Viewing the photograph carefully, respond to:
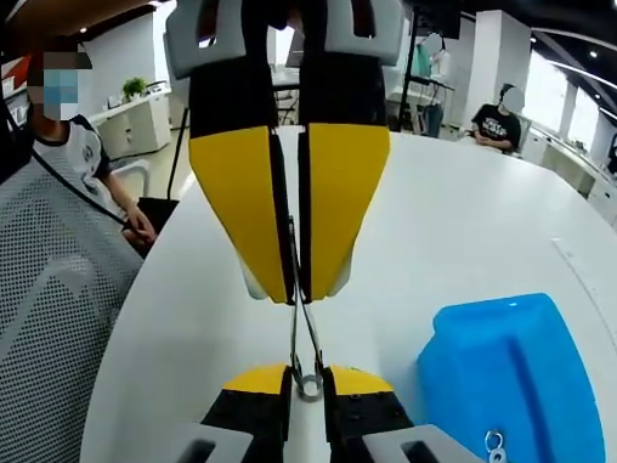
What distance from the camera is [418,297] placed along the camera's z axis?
202 mm

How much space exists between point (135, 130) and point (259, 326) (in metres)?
3.496

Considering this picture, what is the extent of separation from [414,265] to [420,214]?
0.101m

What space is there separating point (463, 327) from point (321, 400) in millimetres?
103

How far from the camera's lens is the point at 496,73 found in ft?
8.113

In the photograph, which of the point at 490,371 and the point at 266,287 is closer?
the point at 266,287

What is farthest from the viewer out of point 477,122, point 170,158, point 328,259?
point 170,158

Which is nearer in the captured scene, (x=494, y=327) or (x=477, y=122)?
(x=494, y=327)

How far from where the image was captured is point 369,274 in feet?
0.734

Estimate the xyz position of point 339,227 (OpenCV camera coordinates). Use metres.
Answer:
(0.008, -0.001, 0.064)

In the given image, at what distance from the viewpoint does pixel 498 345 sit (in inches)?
6.04

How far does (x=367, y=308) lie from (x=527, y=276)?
217mm

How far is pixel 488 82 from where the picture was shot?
2.681 m

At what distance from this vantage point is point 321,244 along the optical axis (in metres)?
0.065

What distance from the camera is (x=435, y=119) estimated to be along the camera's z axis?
7.124 ft

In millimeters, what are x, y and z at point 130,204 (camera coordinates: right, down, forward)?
(-529, -90, 633)

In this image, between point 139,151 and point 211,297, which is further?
point 139,151

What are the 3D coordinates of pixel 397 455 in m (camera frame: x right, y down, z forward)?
(0.022, 0.055, 0.043)

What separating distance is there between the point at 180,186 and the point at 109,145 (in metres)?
2.033

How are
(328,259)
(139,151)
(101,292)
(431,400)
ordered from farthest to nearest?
(139,151) > (101,292) > (431,400) > (328,259)

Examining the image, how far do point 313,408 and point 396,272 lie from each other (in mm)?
142

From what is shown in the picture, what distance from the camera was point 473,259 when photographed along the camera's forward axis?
0.243 m

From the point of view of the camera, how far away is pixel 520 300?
133 millimetres
